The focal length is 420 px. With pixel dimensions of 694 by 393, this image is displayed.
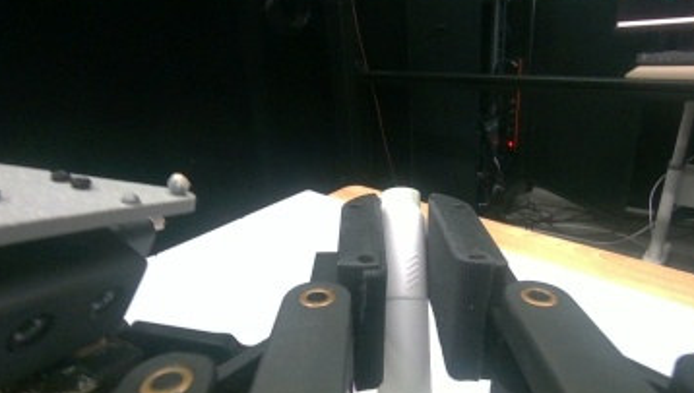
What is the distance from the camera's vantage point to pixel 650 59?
1200mm

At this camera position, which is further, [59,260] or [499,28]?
[499,28]

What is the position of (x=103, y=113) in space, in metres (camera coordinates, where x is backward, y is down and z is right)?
(-0.992, -0.194, -0.565)

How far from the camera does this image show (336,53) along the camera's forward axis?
140.0cm

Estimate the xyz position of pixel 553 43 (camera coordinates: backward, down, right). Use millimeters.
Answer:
(-1808, -667, 900)

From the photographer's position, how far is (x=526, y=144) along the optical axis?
202.1cm

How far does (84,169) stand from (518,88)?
3.565ft

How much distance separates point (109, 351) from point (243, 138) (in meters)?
1.184

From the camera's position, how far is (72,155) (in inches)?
37.90

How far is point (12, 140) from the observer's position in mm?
884

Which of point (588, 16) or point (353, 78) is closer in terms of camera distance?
point (353, 78)

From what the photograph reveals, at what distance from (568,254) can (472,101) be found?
113.9 cm

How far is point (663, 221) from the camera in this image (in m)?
1.461

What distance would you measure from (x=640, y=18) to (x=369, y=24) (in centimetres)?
86.4

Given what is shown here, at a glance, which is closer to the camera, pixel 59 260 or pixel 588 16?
pixel 59 260

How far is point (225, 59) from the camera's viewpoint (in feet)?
3.880

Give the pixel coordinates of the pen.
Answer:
[404,291]

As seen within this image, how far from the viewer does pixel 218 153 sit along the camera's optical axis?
3.986ft
